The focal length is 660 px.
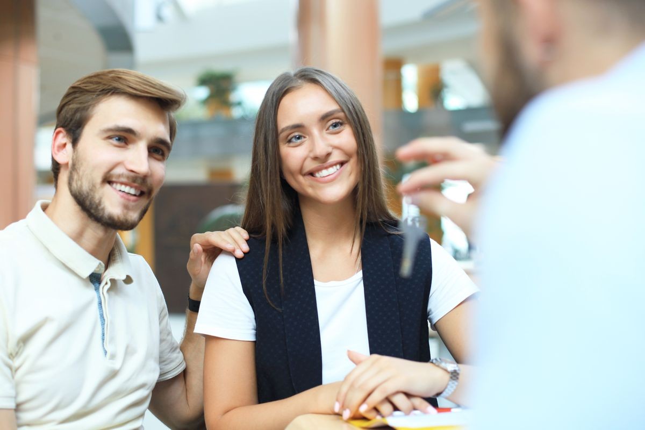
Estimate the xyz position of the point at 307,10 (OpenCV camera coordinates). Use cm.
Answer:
(-18, -251, 813)

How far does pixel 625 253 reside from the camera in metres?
0.54

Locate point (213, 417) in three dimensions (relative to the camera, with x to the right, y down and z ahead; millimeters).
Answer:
(-283, 523, 1712)

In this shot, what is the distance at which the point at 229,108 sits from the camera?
1984 centimetres

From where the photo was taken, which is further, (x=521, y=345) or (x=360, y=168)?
(x=360, y=168)

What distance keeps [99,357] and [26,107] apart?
6794mm

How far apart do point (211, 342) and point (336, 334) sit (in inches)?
13.6

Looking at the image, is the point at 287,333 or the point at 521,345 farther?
the point at 287,333

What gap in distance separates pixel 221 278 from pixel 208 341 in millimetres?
178

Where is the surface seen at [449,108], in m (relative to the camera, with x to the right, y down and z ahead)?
(3.12, -2.62, 16.25)

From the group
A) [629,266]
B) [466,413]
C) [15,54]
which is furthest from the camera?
[15,54]

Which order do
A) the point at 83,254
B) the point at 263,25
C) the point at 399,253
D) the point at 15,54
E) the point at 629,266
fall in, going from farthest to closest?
the point at 263,25, the point at 15,54, the point at 399,253, the point at 83,254, the point at 629,266

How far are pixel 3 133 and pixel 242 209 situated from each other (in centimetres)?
614

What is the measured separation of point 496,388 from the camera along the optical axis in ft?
1.92

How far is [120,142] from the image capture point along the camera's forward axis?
1.77 metres

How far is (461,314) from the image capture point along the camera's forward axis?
187 cm

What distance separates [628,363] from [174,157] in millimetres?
20658

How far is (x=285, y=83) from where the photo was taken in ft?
6.43

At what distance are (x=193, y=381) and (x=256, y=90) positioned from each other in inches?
773

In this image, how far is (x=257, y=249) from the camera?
1934 mm

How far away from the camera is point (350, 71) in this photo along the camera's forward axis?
25.5ft

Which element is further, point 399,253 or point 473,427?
point 399,253

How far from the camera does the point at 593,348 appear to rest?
1.81ft
